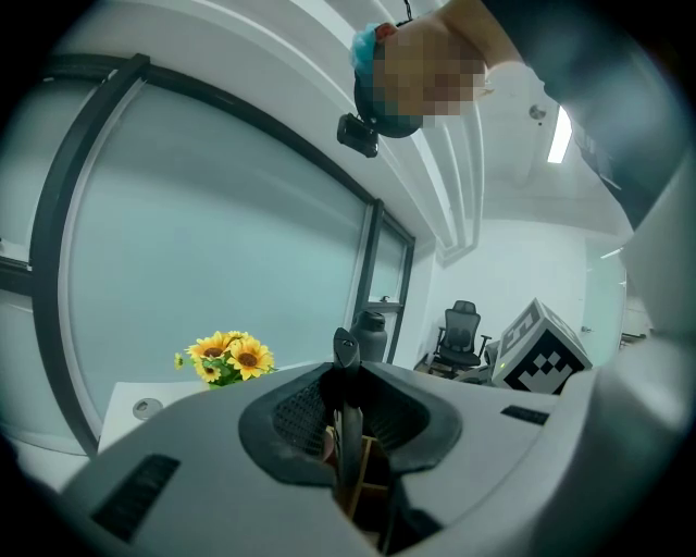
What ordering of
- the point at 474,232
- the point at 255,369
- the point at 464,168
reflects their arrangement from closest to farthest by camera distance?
1. the point at 255,369
2. the point at 464,168
3. the point at 474,232

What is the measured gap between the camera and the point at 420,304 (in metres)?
1.802

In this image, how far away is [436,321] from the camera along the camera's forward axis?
246.6 cm

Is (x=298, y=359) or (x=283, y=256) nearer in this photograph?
(x=283, y=256)

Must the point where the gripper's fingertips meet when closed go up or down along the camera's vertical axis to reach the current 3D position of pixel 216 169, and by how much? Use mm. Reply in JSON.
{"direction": "up", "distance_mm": 509}

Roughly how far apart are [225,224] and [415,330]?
1978 millimetres

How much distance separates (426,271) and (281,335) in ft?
5.469

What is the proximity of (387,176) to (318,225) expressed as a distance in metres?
0.544

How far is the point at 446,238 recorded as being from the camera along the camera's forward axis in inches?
86.76

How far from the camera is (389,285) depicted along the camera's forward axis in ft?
5.669

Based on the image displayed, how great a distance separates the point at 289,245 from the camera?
2.718ft

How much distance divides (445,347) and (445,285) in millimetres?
998

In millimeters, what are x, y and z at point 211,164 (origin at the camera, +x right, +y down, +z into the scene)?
(-549, -469, 484)

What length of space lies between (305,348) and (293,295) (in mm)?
366

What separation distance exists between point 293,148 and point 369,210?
2.406ft

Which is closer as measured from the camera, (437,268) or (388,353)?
(388,353)

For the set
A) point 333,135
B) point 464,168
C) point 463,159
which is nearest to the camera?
point 333,135

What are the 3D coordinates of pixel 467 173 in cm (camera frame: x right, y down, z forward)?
(128.9, -111.8, 133.9)

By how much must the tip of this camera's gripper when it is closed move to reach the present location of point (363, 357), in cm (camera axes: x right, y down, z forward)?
(5.0, 19.3, 37.7)

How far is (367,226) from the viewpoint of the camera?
1.267m

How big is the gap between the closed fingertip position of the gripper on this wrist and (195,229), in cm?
74.7

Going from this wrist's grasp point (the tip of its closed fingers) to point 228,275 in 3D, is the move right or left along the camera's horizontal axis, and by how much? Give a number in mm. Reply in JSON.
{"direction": "left", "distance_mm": 506}

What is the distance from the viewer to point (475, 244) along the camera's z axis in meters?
2.183

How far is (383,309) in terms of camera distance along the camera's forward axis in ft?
5.244

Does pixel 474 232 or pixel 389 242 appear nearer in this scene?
pixel 389 242

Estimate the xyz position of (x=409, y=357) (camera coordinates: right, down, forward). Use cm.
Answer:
(76.9, 94.5, 180.0)

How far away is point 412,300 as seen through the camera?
1.854m
